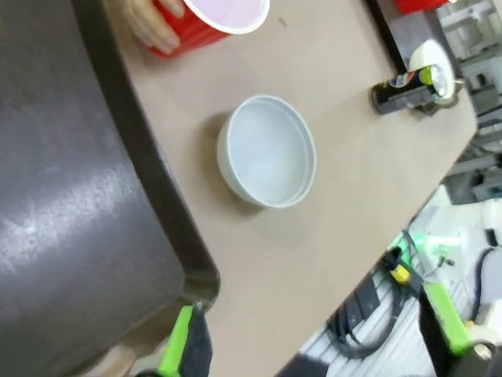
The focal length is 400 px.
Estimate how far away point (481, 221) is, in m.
0.916
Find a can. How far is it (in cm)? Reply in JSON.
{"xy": [418, 87], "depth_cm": 54.6}
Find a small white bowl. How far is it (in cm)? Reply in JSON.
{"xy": [266, 159], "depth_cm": 42.9}
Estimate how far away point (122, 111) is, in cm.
33.5
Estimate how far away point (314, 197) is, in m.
0.495
